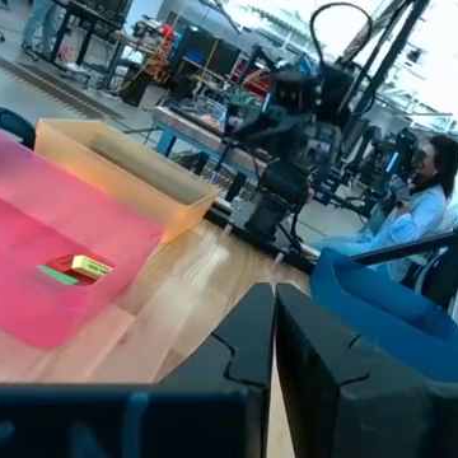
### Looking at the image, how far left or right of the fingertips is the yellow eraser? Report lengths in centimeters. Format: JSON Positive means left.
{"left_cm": 17}

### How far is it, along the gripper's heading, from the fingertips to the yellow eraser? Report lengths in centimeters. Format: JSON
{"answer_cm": 29}

